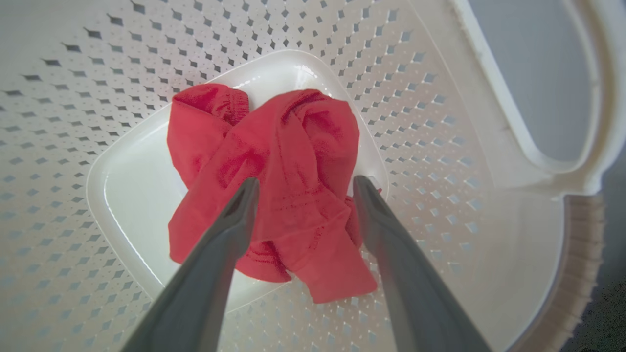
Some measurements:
checking depth order, the surface at (535, 281) or the surface at (63, 211) nearer the camera? Tell me briefly.
=> The surface at (535, 281), by the look of it.
Check which of the surface at (70, 235) and the surface at (114, 27) is farther from the camera. Tell me briefly.
=> The surface at (70, 235).
the surface at (149, 37) or the surface at (202, 79) nearer to camera
Answer in a sentence.
=> The surface at (149, 37) is closer to the camera.
Give me the depth of the surface at (149, 37). Answer in a sentence.
=> I'd say 13.7cm.
What's the length of the vector from the surface at (114, 27) to the surface at (63, 211)? Tell me briefly.
=> 14.2cm or so.
In three-dimensional space, how far apart are the surface at (70, 235) and the surface at (535, 281)? Tell me briefly.
=> Roughly 29.0cm in a straight line.
